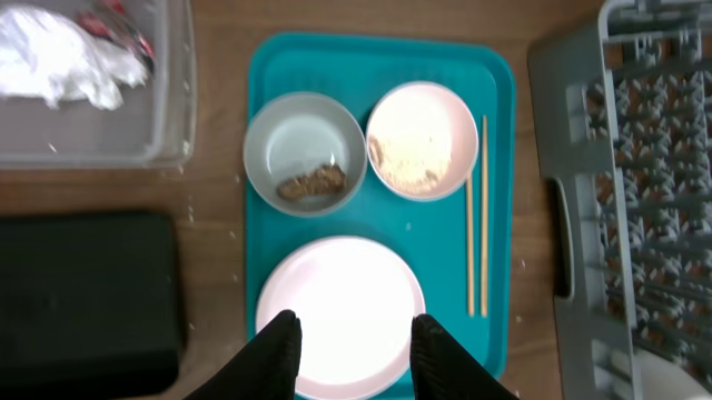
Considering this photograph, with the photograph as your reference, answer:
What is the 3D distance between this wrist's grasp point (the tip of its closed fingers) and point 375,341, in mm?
349

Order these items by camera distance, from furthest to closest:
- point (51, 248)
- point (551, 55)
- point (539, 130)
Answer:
point (539, 130) → point (551, 55) → point (51, 248)

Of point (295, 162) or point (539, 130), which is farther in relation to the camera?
point (539, 130)

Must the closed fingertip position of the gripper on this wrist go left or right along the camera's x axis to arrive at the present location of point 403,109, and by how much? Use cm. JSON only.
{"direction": "right", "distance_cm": 5.2}

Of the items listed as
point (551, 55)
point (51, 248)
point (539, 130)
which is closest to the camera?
point (51, 248)

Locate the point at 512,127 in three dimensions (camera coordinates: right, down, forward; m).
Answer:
(0.182, -0.087, 0.422)

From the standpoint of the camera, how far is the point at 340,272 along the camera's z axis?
0.410m

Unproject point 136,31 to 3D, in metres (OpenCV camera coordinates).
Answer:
(-0.220, -0.170, 0.357)

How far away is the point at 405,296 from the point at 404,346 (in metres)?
0.059

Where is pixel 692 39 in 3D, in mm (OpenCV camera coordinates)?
(410, -198, 439)

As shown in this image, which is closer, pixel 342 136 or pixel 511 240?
pixel 342 136

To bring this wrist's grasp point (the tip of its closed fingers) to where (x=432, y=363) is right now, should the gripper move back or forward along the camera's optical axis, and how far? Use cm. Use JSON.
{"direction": "back", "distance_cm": 2.2}

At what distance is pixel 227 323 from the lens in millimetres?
399

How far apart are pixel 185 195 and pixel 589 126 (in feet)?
1.418

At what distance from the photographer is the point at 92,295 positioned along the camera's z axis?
0.372m

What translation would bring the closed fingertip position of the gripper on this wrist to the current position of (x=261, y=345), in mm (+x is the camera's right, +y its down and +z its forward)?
(-18, -5, -23)

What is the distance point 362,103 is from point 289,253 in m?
0.187

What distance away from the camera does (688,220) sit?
1.511 ft

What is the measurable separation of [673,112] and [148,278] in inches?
25.59

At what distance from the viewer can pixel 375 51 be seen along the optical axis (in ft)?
1.333

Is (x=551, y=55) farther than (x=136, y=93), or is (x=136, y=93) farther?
(x=551, y=55)

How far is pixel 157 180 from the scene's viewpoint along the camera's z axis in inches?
15.04

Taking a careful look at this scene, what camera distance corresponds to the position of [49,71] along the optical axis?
320mm

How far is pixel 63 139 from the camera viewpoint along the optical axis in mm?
363

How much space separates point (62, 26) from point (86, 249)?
213 mm

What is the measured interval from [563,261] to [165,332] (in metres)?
0.470

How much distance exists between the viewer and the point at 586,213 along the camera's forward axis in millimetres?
396
